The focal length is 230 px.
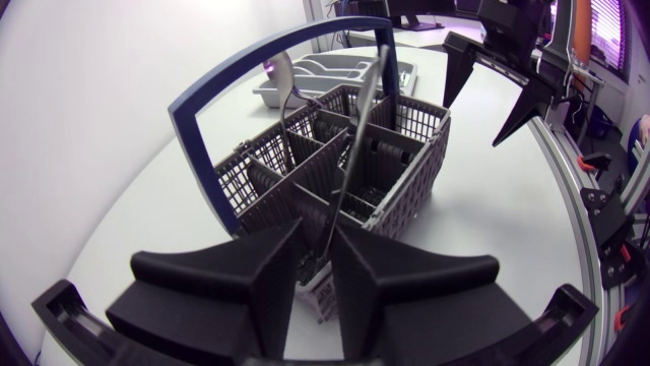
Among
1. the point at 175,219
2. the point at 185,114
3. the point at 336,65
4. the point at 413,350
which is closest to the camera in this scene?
the point at 413,350

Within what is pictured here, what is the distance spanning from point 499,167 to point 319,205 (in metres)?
0.31

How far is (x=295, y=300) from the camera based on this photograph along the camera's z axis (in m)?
0.21

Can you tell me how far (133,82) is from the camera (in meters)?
0.42

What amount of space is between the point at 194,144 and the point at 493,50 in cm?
28.7

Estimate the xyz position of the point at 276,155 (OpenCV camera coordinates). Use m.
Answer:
(-0.042, -0.012, 0.246)

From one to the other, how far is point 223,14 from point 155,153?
1.779 ft

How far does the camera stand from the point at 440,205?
0.850 ft

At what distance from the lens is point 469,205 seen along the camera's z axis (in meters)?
0.25

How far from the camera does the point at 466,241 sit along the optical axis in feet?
0.70

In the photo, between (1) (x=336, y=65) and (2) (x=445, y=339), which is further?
(1) (x=336, y=65)

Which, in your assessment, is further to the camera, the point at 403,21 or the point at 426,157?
the point at 403,21

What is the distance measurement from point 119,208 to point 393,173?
0.55 metres

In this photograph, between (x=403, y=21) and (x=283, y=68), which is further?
(x=403, y=21)

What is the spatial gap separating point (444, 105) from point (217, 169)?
26.2 centimetres

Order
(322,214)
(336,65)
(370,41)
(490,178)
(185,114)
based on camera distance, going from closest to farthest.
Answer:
(185,114) < (322,214) < (490,178) < (336,65) < (370,41)

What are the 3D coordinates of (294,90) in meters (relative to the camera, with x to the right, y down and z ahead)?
(-0.024, -0.083, 0.247)

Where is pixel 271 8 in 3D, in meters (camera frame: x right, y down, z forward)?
(-0.209, -0.751, 0.902)

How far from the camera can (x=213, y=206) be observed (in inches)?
4.96

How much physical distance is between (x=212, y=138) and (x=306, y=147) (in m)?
0.36

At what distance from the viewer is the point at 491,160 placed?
292 millimetres

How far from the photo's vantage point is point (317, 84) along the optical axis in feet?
1.73

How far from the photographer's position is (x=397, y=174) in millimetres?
223
